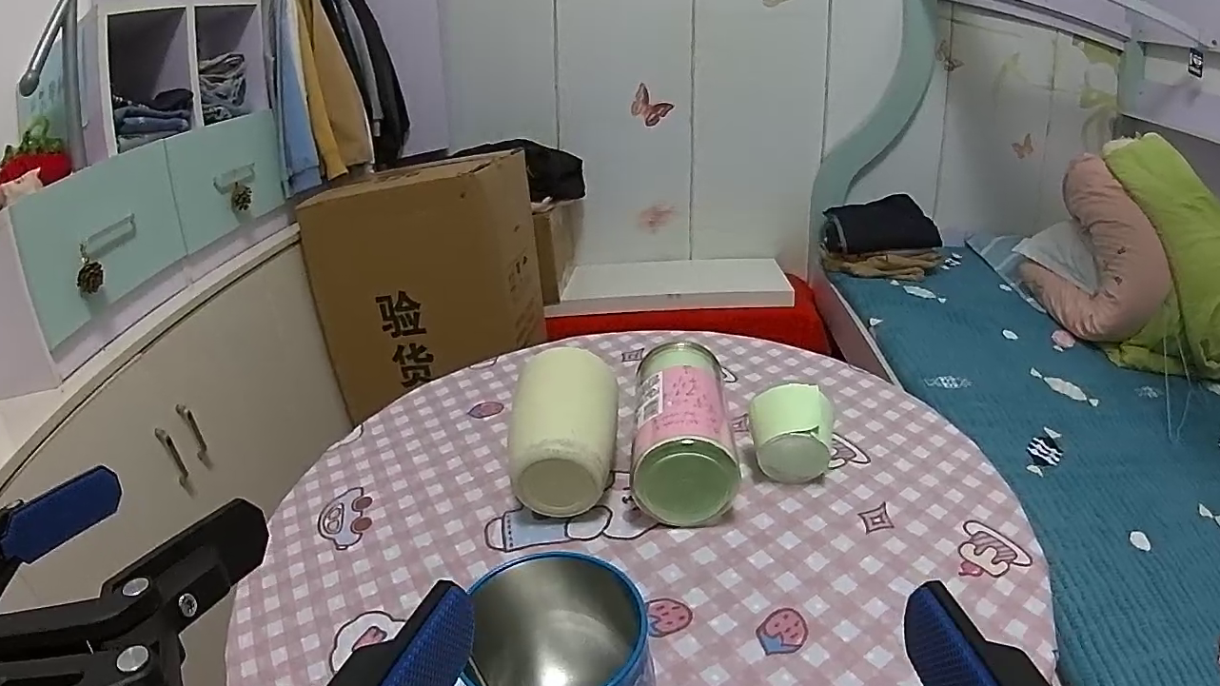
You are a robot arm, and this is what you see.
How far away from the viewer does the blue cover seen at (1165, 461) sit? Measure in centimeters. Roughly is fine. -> 83
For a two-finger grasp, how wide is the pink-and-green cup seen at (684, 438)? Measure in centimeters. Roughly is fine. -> 6
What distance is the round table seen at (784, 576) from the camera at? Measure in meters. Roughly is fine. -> 0.34
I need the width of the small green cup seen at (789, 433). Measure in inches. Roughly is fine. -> 2
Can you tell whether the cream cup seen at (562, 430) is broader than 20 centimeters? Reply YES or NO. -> NO
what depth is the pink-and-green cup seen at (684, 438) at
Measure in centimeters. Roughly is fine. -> 34
